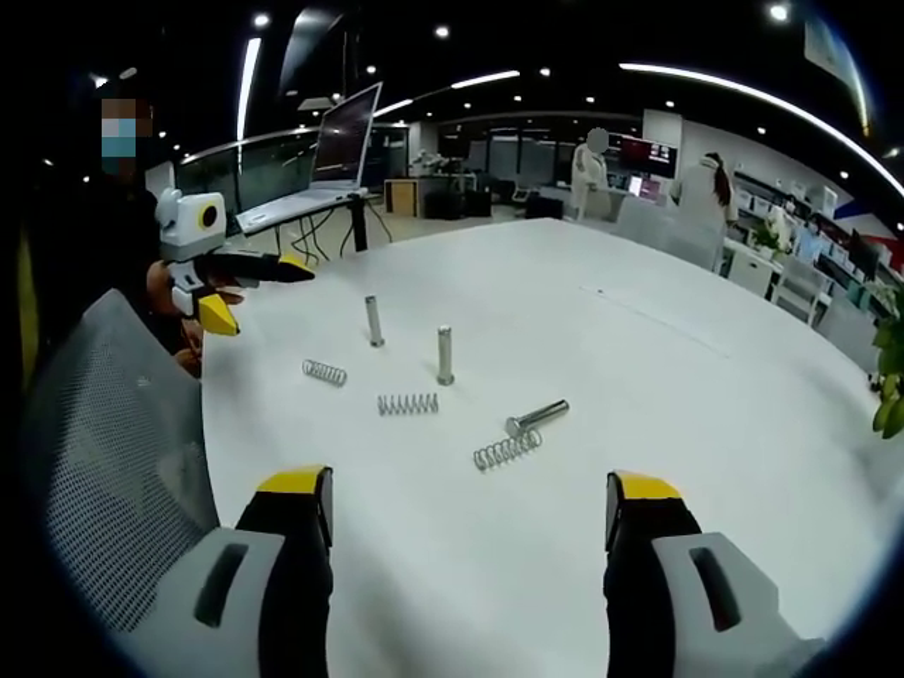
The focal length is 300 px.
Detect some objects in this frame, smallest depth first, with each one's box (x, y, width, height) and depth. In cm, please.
1. metal spring: [473, 429, 69, 43], 21.9 cm
2. silver metal pin: [506, 400, 63, 38], 22.8 cm
3. metal spring: [377, 393, 62, 22], 25.6 cm
4. silver metal pin: [438, 325, 17, 61], 28.0 cm
5. metal spring: [302, 359, 45, 28], 29.0 cm
6. silver metal pin: [366, 295, 18, 52], 32.8 cm
7. silver laptop: [237, 83, 144, 151], 55.8 cm
8. wall-mounted screen: [619, 137, 59, 42], 242.9 cm
9. wooden cabinet: [384, 179, 36, 39], 502.6 cm
10. white chair: [511, 181, 26, 24], 518.6 cm

